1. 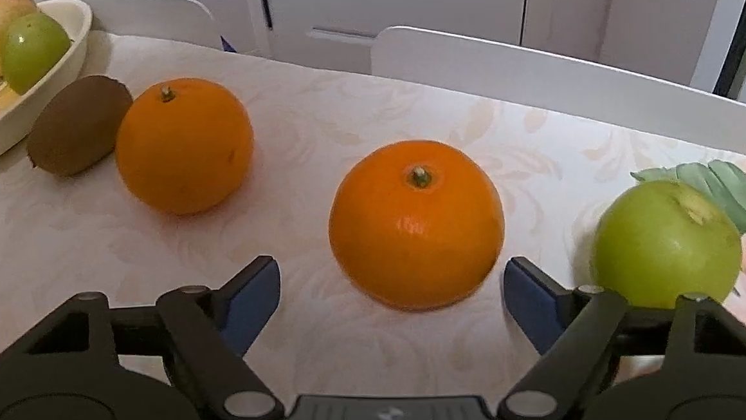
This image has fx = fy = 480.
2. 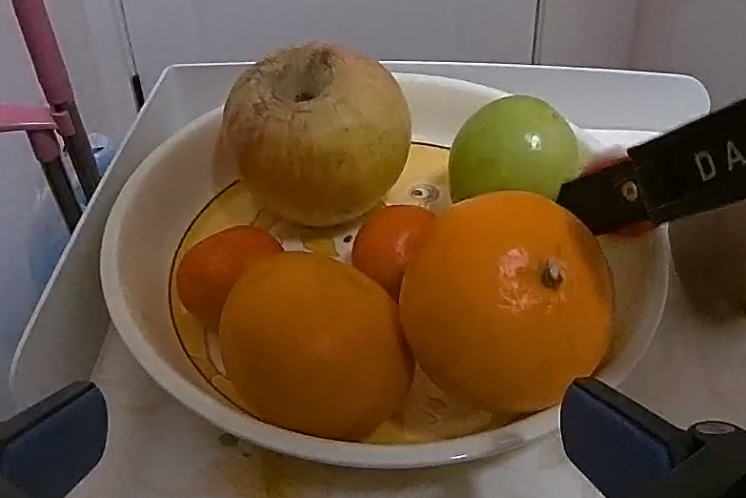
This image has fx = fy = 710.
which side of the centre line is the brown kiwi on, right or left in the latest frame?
Right

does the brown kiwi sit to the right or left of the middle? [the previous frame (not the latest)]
Left

